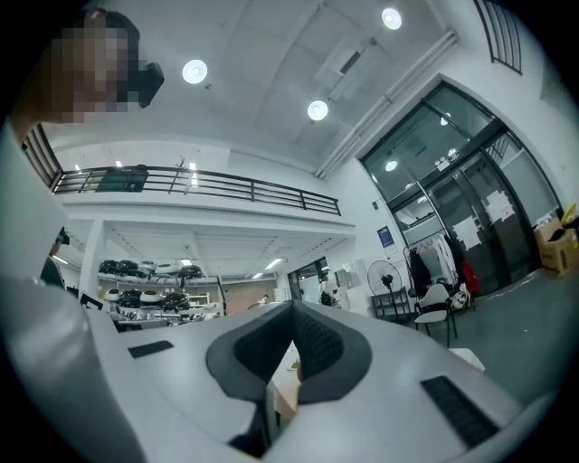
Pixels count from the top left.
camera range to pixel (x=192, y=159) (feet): 13.6
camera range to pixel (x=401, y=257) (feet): 8.8
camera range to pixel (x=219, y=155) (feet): 11.5
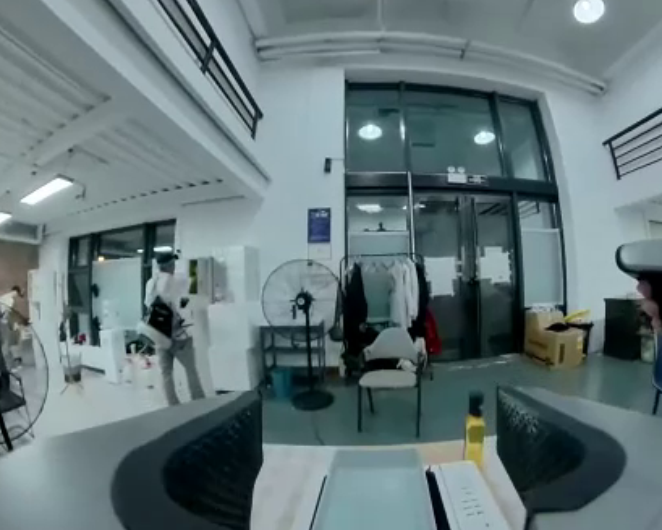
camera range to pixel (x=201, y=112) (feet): 6.3
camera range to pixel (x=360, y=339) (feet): 10.6
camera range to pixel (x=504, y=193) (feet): 11.0
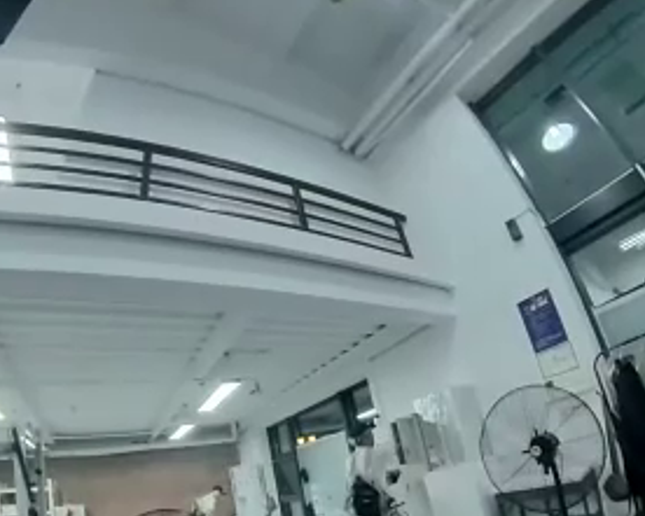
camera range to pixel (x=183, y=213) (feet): 7.2
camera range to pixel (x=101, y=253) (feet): 6.0
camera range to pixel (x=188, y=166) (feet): 9.7
